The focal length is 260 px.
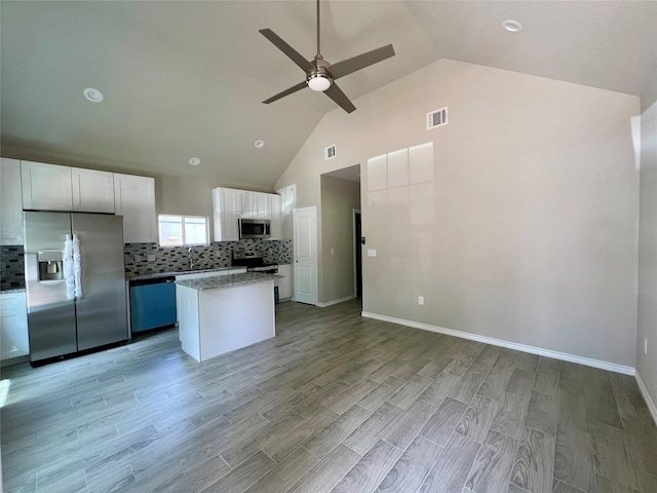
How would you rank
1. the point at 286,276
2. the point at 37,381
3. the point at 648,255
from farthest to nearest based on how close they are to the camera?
the point at 286,276 > the point at 37,381 > the point at 648,255

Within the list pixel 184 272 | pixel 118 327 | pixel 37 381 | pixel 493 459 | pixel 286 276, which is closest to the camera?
pixel 493 459

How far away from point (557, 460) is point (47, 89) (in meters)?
6.08

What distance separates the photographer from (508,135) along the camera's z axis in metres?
3.30

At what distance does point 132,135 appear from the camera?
4.11 m

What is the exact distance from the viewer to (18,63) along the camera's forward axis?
286cm

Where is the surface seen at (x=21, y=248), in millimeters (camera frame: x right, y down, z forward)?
(-4266, 21, 3672)

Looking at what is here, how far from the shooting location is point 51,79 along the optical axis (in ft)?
10.2

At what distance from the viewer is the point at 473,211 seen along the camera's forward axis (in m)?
3.59

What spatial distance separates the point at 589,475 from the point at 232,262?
19.6 feet

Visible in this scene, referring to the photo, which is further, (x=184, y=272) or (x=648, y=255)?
(x=184, y=272)

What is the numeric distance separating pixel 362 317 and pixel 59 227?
4.55 m

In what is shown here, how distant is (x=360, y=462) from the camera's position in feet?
5.85

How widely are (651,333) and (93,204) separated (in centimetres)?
662

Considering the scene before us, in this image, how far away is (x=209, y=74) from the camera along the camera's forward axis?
371cm

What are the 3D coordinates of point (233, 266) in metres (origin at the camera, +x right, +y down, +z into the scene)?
(-2.12, 0.45, 5.92)

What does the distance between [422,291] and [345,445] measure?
2.67 meters

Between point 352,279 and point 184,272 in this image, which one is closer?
point 184,272

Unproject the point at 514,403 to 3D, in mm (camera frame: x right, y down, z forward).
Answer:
(1651, 1388, 2346)

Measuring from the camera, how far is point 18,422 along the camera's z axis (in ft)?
7.32

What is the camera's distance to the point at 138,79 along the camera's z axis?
11.3 ft

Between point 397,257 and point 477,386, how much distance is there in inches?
85.7

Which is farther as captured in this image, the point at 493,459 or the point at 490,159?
the point at 490,159
